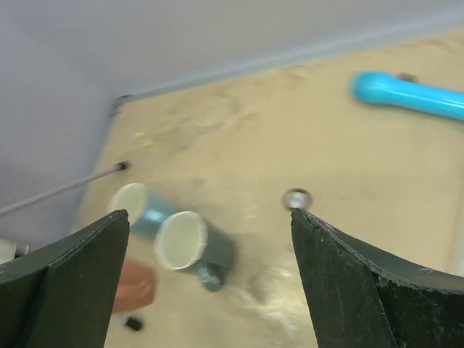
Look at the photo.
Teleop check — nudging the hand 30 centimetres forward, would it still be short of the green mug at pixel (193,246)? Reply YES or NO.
NO
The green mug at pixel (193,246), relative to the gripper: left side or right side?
left
